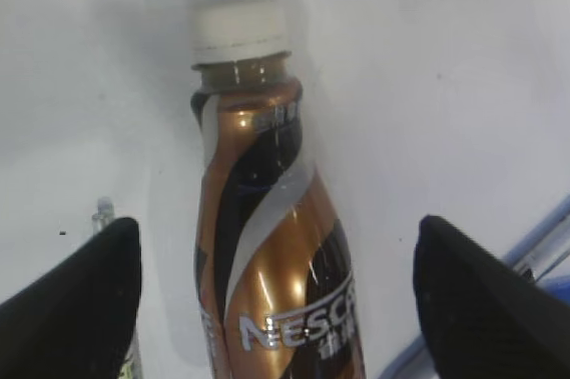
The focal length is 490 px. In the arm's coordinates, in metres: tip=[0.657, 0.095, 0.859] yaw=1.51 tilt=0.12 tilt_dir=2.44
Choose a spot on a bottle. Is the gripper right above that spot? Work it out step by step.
Bottle: at (274, 281)
Spot straight below the gripper: (270, 198)
Error right in the image ≈ 0.002 m
Error up in the image ≈ -0.025 m
Image right, in the arm's axes = (cos(yaw), sin(yaw)) = (cos(1.51), sin(1.51)) = (0.061, 0.998)
Image up, in the arm's axes = (-sin(yaw), cos(yaw)) = (-0.998, 0.061)
Move = error right · image right + error up · image up = 0.002 · (0.061, 0.998) + (-0.025) · (-0.998, 0.061) = (0.025, 0.000) m
Target = tip + move = (0.657, 0.095) + (0.025, 0.000) = (0.682, 0.095) m
Length of the move = √(0.025² + 0.000²) = 0.025 m
Lined up (within 0.02 m)? 0.025 ≥ 0.02, so no
